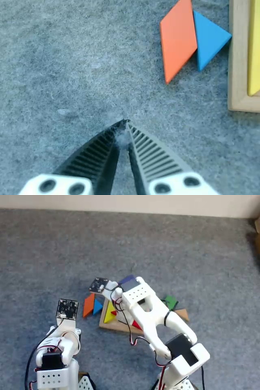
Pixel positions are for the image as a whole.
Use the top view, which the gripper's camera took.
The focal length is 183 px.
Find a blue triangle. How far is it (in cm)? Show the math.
Location: (209, 38)
Opposite edges: (197, 40), (230, 38)
Size in pixels = √((230 − 197)² + (40 − 38)²) = 33 px
Physical size ≈ 2.3 cm
Depth = focal length × physical size / size in pixels = 183 × 2.3 / 33 = 12.8 cm
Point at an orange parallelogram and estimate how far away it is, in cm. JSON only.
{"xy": [179, 38], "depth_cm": 13.5}
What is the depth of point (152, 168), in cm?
8.5
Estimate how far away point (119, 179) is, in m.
0.135
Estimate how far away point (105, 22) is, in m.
0.158
